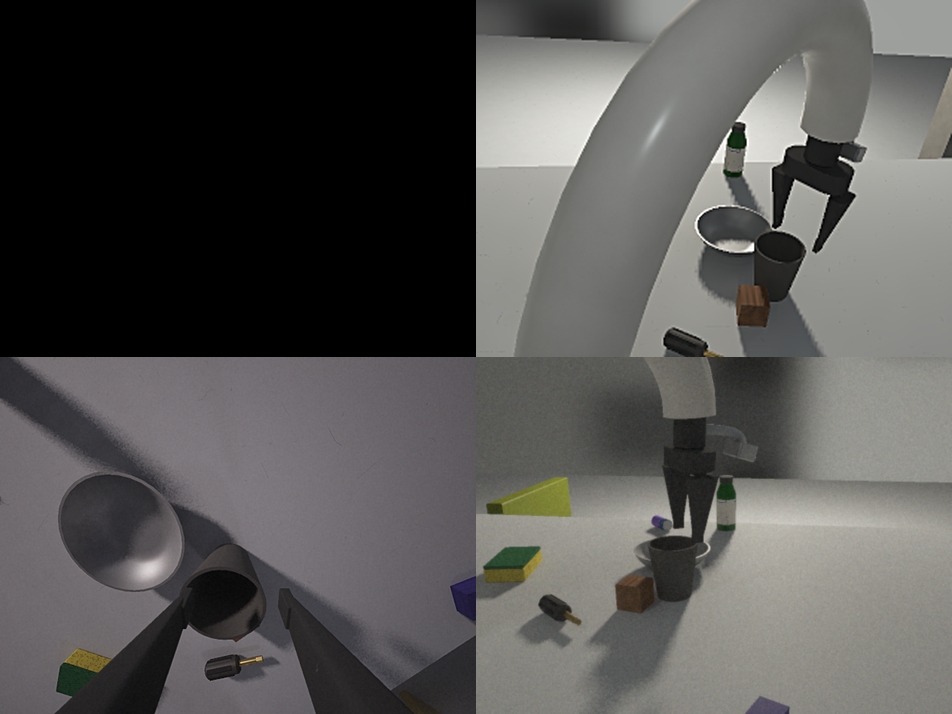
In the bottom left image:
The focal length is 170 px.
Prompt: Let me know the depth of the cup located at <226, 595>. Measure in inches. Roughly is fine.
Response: 8 inches

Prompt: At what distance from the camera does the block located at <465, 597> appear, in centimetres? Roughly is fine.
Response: 21 centimetres

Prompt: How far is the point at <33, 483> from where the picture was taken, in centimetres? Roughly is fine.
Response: 20 centimetres

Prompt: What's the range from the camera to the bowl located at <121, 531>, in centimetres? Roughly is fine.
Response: 21 centimetres

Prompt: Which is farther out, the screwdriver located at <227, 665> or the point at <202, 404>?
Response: The screwdriver located at <227, 665>

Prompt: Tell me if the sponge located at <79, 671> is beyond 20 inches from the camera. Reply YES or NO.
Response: NO

